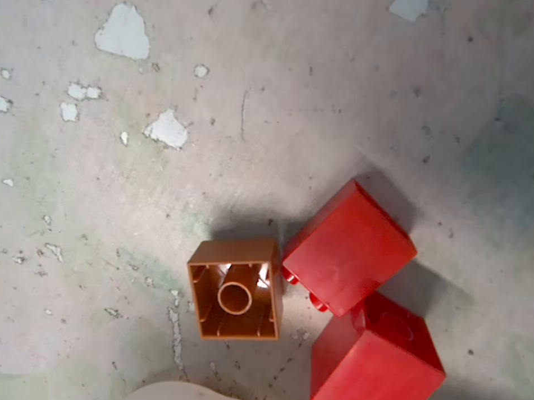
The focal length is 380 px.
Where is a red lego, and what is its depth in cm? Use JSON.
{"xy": [378, 368], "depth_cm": 13.4}
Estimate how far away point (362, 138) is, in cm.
13.9
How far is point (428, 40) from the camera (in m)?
0.13
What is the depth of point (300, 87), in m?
0.14
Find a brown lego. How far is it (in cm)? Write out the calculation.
Pixel: (236, 277)
Opposite edges: (192, 292), (282, 288)
Size in the image = sqrt((282 - 192)^2 + (292 - 288)^2) = 90 px
Physical size ≈ 3.4 cm
Distance = focal length * physical size / size in the image = 380 * 3.4 / 90 = 14.4 cm
